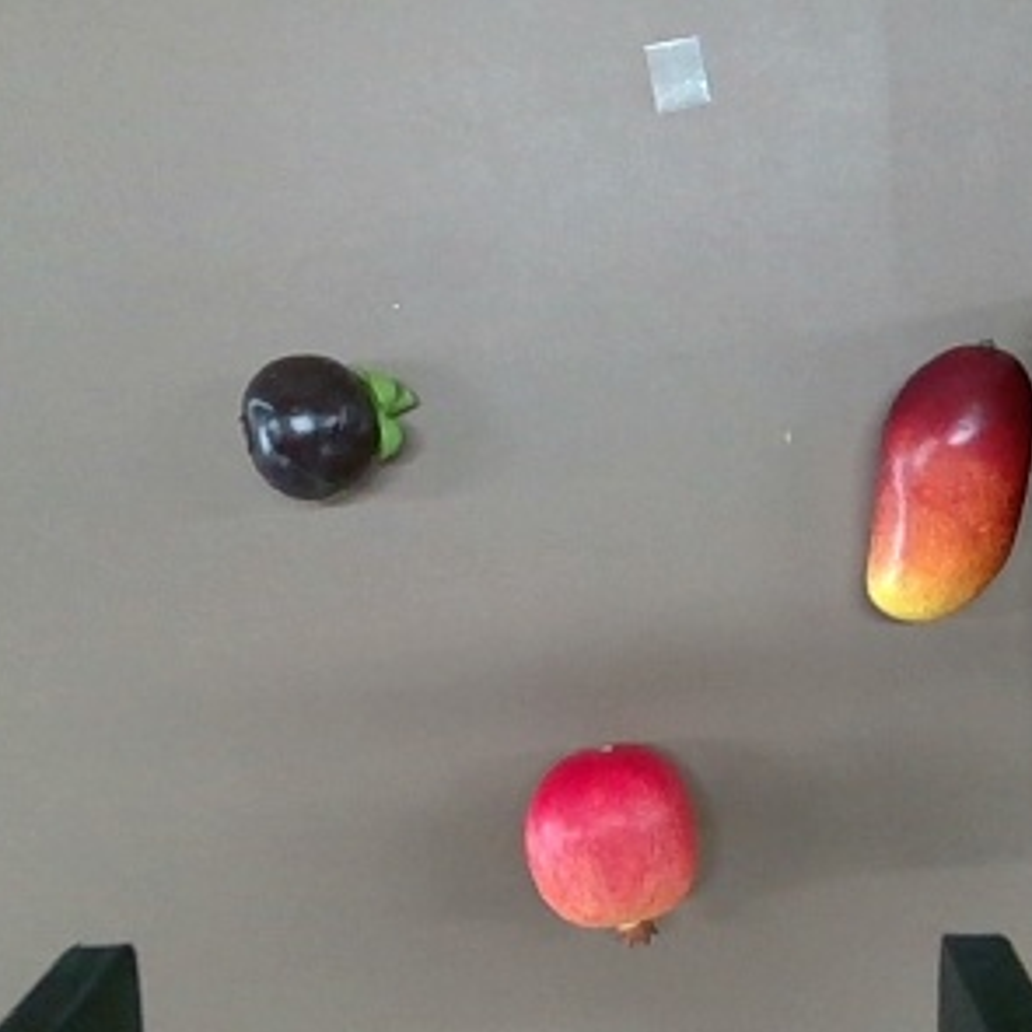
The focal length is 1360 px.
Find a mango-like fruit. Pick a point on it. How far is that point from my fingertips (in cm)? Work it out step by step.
Where the fingertips would meet: at (548, 972), depth ~ 16.4 cm
Mango-like fruit: at (960, 418), depth ~ 55.8 cm
Ahead = object depth - fingertip depth = 55.8 - 16.4 = 39.4 cm
Right of the fingertips ~ 14.5 cm
Down from the fingertips ~ -7.9 cm
Total distance = sqrt(ahead**2 + right**2 + down**2) = sqrt(39.4**2 + 14.5**2 + (-7.9)**2) = 42.7 cm
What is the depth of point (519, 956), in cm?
64.1
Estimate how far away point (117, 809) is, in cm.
63.9
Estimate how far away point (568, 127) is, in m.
0.60
